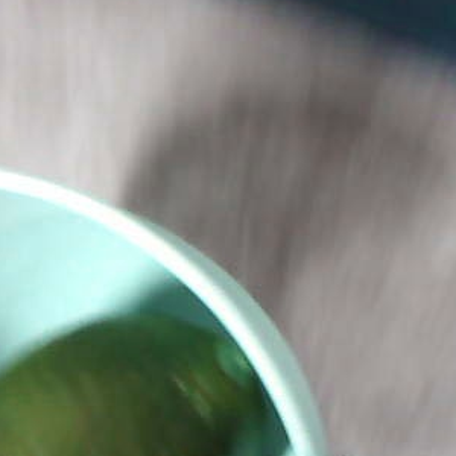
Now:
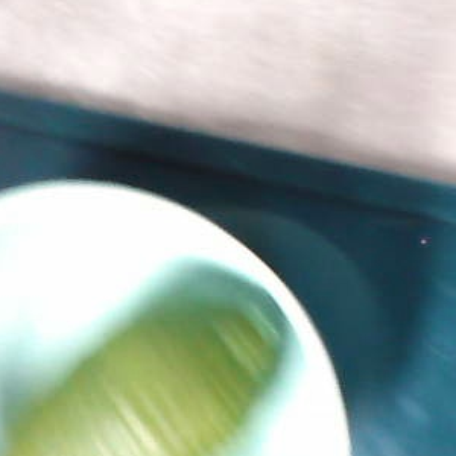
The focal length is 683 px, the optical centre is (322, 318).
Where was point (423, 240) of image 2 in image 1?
out of view
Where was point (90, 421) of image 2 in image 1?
moved
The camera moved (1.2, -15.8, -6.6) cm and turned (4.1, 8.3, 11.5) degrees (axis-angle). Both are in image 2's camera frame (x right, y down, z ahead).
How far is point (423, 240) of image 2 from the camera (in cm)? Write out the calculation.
Same point in image 1: out of view, so can't triangulate
Depth by eye: about 19.8 cm
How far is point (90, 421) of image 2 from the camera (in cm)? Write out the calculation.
Same point in image 1: it moved, so can't triangulate
Depth by eye: about 16.8 cm
